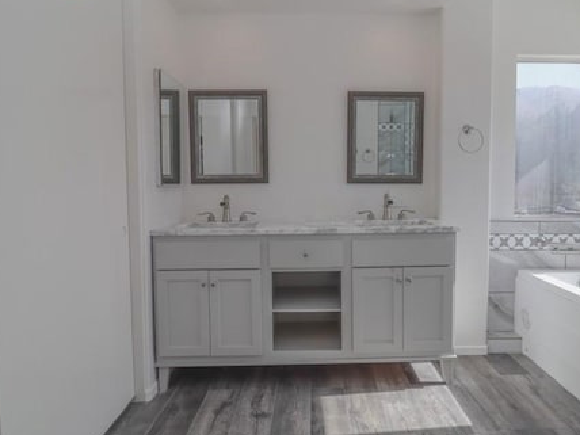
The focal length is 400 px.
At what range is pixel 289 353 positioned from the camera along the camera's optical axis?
2350 millimetres

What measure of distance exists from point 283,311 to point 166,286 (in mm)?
692

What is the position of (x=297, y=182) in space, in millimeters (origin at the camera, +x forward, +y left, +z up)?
(2852, -61, 254)

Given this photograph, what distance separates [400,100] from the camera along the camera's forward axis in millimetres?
2747

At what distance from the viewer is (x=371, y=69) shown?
109 inches

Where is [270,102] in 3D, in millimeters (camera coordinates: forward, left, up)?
(2810, 132, 817)

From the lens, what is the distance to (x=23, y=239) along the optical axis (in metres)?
1.38

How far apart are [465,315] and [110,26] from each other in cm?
273

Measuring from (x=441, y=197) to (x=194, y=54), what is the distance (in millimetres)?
1983

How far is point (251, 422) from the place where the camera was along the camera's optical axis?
80.2 inches

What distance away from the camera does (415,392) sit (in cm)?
226

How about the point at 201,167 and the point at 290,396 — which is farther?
the point at 201,167

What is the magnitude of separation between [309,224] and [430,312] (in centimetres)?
99

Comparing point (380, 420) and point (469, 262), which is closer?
point (380, 420)

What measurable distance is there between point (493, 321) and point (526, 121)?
59.0 inches

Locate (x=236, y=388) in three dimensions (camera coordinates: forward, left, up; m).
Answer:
(2.38, 0.31, -1.01)

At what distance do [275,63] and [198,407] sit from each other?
224 cm

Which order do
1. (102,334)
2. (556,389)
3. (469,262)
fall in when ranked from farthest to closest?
(469,262), (556,389), (102,334)

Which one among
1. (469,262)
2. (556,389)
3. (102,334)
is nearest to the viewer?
(102,334)

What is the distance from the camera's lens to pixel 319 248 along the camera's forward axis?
2319 mm

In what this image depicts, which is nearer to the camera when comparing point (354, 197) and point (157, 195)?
point (157, 195)

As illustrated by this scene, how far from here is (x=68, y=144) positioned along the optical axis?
1.62 m

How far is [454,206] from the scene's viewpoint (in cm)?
264
